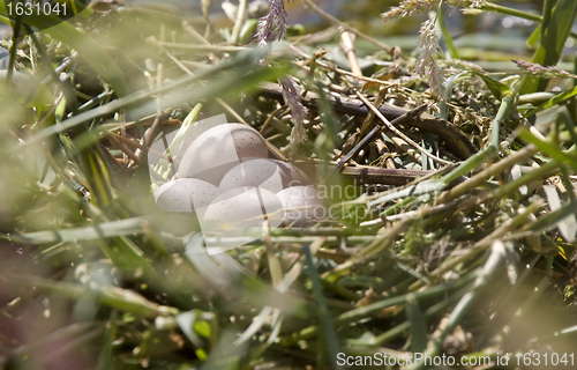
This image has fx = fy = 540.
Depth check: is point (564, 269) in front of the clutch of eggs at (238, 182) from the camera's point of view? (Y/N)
Y
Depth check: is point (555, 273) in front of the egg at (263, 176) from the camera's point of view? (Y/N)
Y
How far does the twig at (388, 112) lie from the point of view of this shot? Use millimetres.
327 millimetres
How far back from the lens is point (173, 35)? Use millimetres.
414 millimetres
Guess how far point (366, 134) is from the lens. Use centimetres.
33.0 centimetres
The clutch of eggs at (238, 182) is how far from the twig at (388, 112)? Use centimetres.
10.3 centimetres
